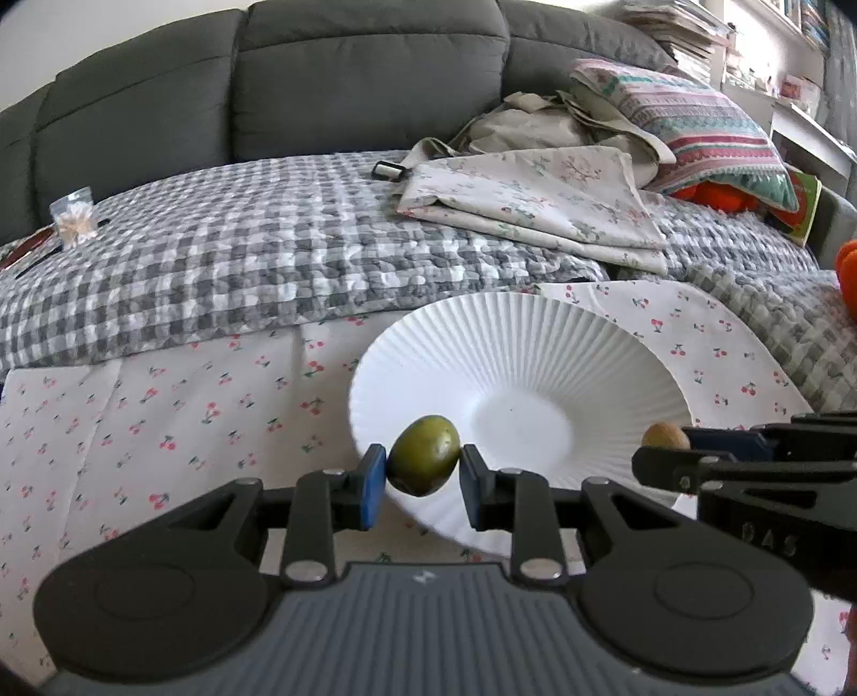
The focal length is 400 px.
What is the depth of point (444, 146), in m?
0.588
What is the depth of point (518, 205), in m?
0.385
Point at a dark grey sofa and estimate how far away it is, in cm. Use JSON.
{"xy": [348, 81], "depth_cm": 63.5}
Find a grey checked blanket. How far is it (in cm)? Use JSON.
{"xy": [241, 257], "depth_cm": 33.5}
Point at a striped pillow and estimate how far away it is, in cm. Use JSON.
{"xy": [713, 129], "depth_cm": 42.3}
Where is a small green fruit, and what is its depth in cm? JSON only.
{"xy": [423, 463], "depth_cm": 13.7}
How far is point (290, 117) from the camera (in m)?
0.651
